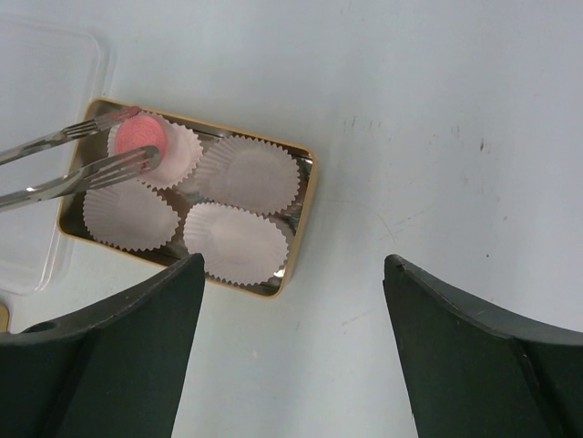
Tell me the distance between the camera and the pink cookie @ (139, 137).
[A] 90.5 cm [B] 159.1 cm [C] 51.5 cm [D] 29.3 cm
D
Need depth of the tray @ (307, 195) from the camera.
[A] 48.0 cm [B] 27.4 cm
B
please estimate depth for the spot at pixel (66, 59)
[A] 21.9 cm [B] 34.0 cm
B
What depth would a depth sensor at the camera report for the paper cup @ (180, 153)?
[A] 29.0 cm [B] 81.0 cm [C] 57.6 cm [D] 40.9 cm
A
